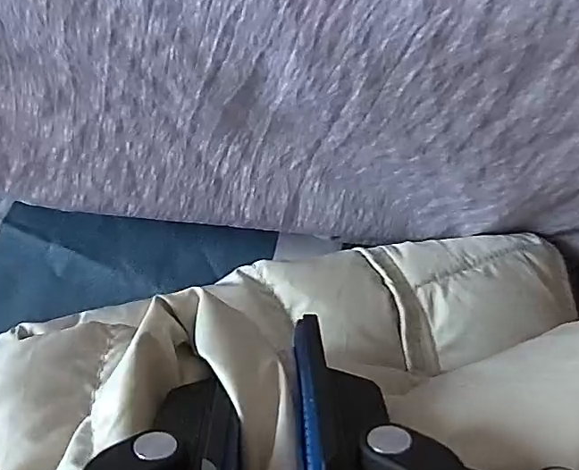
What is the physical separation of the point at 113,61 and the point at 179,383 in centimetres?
10.2

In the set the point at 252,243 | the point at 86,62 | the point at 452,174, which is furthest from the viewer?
the point at 252,243

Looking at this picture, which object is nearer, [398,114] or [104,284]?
[398,114]

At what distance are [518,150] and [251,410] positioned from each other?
124 millimetres

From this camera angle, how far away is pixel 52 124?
173 mm

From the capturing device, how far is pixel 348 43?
142mm

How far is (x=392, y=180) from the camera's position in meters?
0.19

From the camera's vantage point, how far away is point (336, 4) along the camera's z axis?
0.13 metres

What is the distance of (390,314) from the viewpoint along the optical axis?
18.4cm

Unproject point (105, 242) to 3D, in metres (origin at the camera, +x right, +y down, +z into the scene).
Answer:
(-0.069, 0.003, 0.202)

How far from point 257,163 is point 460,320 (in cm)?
8.9

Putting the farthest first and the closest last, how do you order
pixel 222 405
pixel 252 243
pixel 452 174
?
pixel 252 243, pixel 452 174, pixel 222 405

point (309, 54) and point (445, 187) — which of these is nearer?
point (309, 54)

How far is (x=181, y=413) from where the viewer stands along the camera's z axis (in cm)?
9.0

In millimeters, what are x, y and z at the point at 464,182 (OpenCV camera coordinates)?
(60, -18, 185)

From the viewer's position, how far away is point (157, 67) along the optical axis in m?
0.16

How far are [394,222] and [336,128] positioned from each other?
56mm

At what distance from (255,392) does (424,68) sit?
0.10 metres

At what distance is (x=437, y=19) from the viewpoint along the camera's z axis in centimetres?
13.3

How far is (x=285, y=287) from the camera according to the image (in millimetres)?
178

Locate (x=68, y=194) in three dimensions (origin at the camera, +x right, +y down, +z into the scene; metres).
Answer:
(-0.081, -0.014, 0.191)

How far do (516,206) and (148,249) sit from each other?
0.14 m

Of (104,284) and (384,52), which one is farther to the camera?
(104,284)
